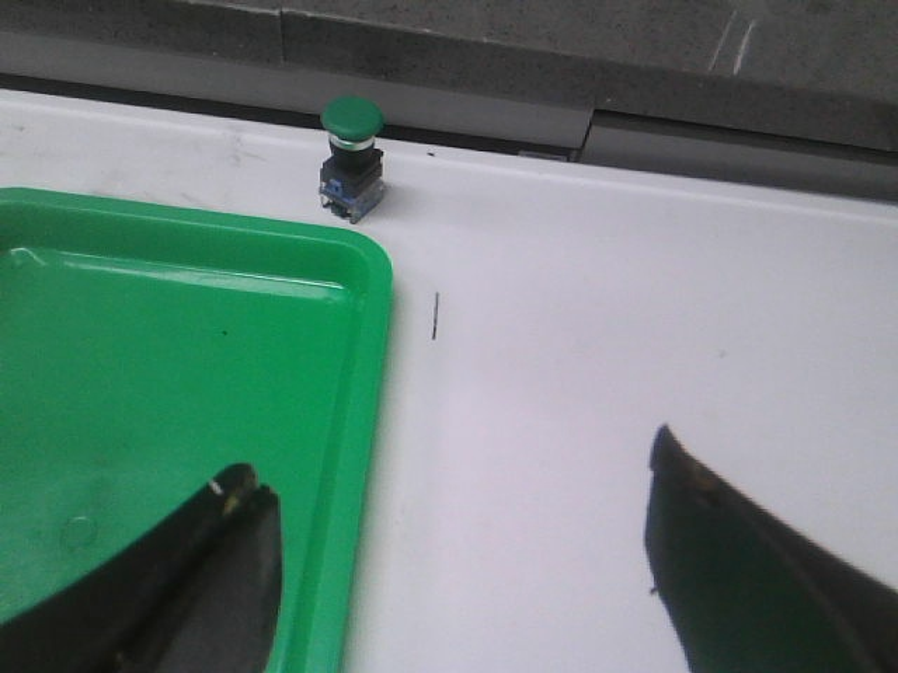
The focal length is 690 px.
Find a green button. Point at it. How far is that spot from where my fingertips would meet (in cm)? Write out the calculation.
Where the fingertips would meet: at (462, 509), depth ~ 11.7 cm
Green button: at (351, 118), depth ~ 42.7 cm
Forward = object depth - fingertip depth = 42.7 - 11.7 = 31.0 cm
Right of the fingertips ~ -6.1 cm
Down from the fingertips ~ -15.6 cm
Straight-line distance = sqrt(forward**2 + right**2 + down**2) = sqrt(31.0**2 + (-6.1)**2 + (-15.6)**2) = 35.2 cm
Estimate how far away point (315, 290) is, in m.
0.433
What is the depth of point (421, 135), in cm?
54.1
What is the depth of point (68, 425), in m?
0.360
